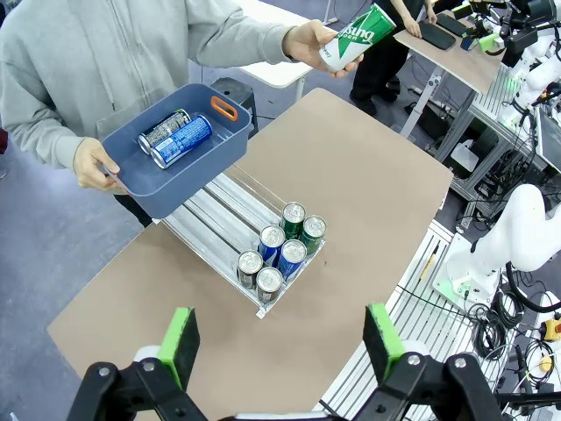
Q1. Which of the green can @ (314,228) or the blue can @ (195,132) sits with a smaller gap to the image's lower border?
A1. The green can.

Q2. With the least rotation, the arm should get the dark can @ (173,122) off the edge of the image. Should the camera yaw right or left?
A2. Right.

Q3. If you edit the photo so the green can @ (314,228) and the blue can @ (195,132) trade places, would the green can @ (314,228) then be on the right or left of the blue can @ (195,132)?
A3. Left.

Q4. If x were measured rightward from the left edge, which of the blue can @ (195,132) and the image centre would have the higher x, the object or the centre?
A4. The centre.

Q5. Slicing the image top to bottom at a point between the green can @ (314,228) and the dark can @ (173,122), would the green can @ (314,228) be in the left or right half?
A5. Right.

